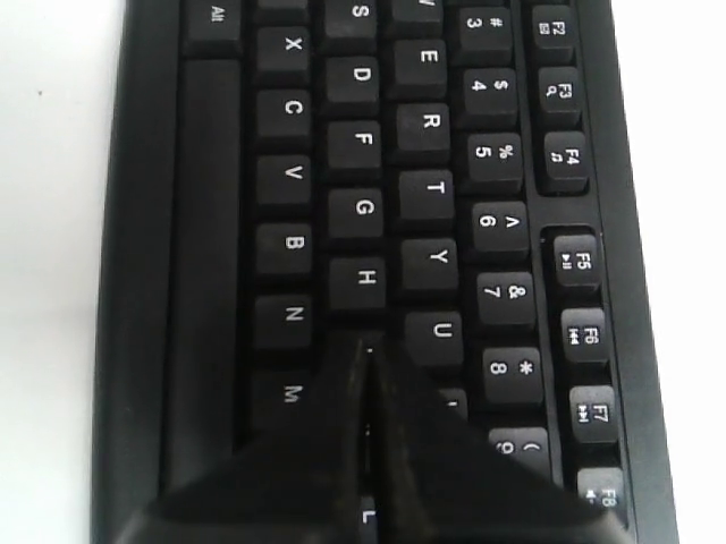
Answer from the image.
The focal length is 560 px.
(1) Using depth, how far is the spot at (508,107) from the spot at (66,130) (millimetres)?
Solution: 131 mm
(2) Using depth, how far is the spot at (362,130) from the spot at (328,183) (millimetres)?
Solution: 17 mm
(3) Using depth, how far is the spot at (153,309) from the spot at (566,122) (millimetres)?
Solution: 122 mm
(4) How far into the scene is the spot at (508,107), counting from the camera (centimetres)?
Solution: 15.4 cm
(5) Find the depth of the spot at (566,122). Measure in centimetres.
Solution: 15.6 cm
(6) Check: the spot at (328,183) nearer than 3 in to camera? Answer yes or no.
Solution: No
